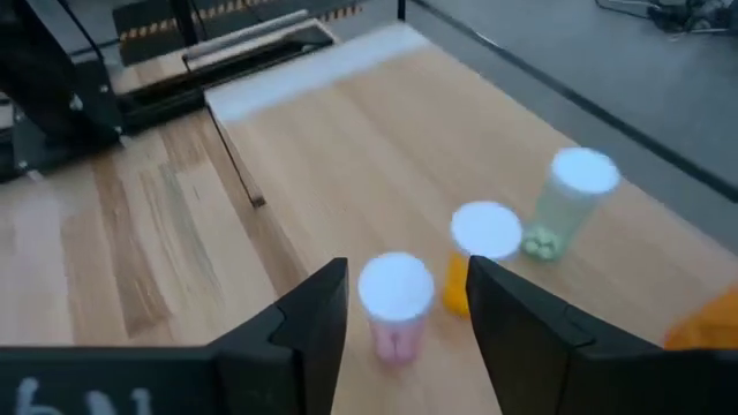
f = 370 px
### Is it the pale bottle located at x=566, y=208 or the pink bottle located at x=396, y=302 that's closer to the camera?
The pink bottle.

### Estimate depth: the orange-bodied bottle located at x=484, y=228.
5.6 in.

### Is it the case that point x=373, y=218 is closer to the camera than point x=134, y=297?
Yes.

